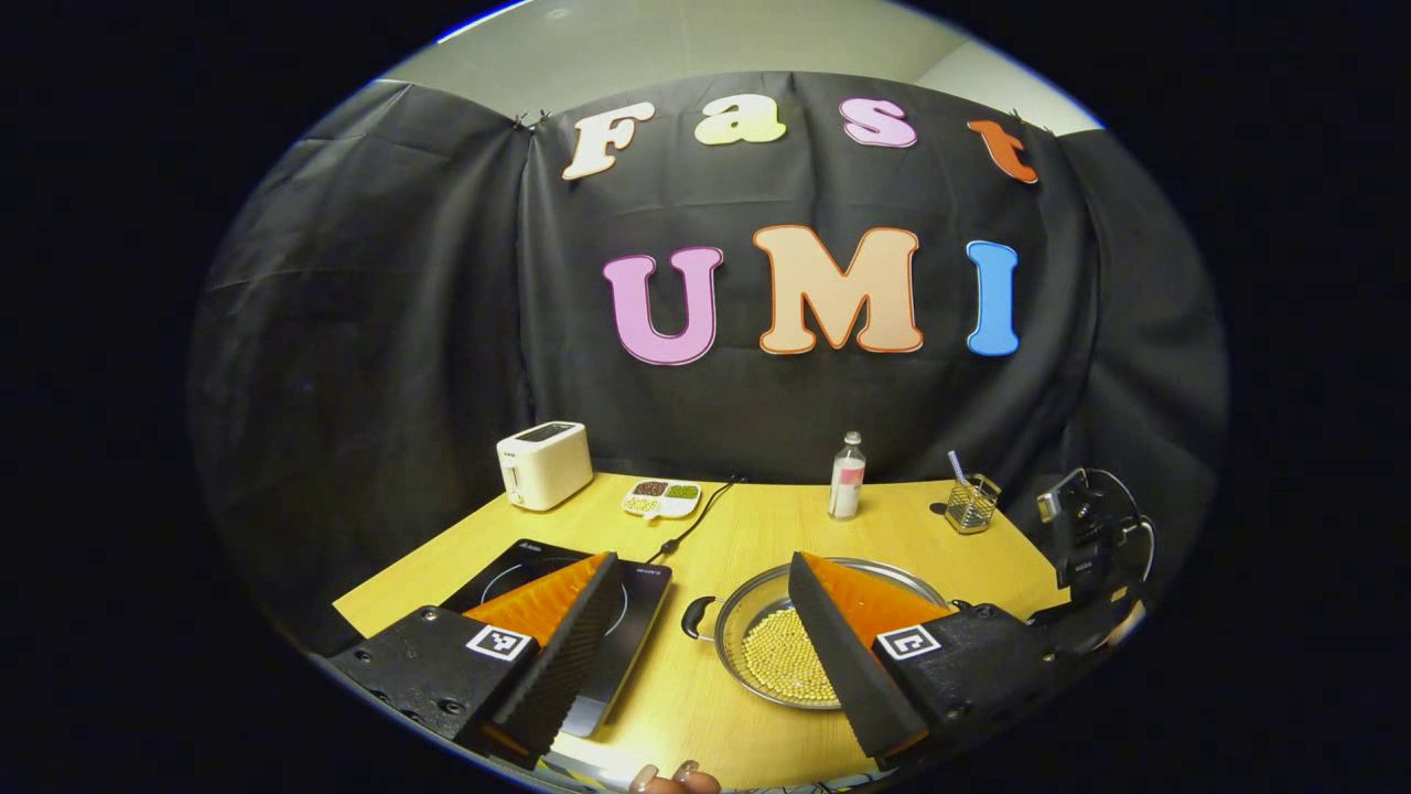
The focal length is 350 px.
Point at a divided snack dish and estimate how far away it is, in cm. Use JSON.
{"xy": [661, 497], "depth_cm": 70.9}
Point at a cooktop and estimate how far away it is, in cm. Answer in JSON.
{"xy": [650, 583], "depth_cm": 40.1}
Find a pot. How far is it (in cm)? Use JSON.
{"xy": [762, 651], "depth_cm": 29.2}
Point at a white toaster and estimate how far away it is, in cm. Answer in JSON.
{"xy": [545, 464], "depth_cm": 65.7}
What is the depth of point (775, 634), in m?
0.320
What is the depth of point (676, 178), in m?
0.661
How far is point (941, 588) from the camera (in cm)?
36.2
